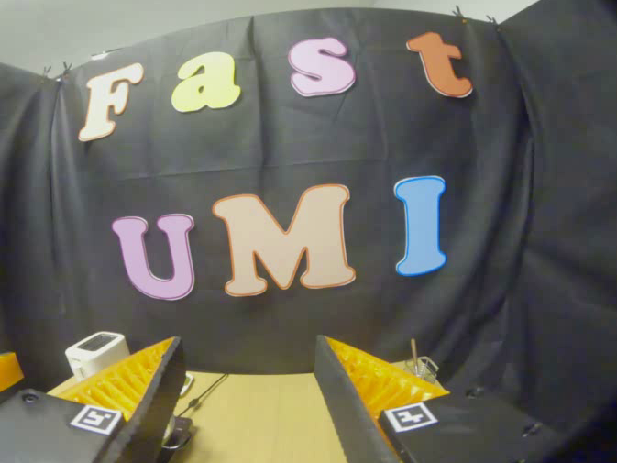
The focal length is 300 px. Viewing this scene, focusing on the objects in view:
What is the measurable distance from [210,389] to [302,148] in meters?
0.85

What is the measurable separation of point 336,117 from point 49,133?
112.4cm

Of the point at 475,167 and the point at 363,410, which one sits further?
the point at 475,167

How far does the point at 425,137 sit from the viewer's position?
0.79m

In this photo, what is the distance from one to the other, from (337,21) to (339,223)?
2.602 feet

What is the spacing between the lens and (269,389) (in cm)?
76.3

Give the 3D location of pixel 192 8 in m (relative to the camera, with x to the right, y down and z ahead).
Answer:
(-0.417, -1.053, 0.817)

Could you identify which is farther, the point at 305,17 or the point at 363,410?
the point at 305,17

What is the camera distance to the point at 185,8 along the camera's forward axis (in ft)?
2.64

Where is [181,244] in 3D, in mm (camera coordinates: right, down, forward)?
(-363, 45, 789)

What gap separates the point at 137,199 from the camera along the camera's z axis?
30.78 inches

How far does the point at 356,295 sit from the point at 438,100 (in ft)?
2.37

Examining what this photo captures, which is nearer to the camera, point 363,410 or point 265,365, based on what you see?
point 363,410

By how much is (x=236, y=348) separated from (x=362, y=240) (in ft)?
1.73

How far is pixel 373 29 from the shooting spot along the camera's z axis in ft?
2.56

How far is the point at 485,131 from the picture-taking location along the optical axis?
31.08 inches

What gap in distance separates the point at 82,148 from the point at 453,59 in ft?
4.50

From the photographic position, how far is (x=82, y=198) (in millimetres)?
779

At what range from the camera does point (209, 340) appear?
2.722 ft

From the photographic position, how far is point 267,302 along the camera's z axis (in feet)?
2.69

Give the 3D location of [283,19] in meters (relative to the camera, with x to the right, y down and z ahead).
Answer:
(-0.040, -0.834, 0.780)
